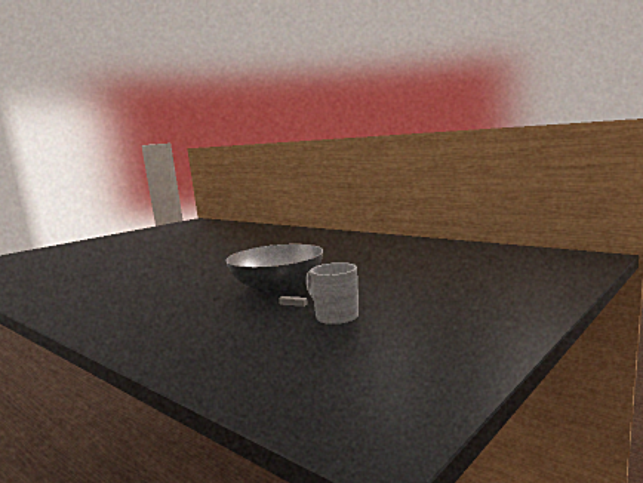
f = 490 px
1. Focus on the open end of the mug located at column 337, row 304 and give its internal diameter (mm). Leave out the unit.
67
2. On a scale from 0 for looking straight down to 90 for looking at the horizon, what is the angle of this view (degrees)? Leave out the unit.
79
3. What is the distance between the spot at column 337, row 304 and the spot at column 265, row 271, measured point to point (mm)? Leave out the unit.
197
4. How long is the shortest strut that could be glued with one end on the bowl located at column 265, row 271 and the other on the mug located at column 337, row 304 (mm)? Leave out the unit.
68
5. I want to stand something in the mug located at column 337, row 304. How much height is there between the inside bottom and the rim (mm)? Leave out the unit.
73
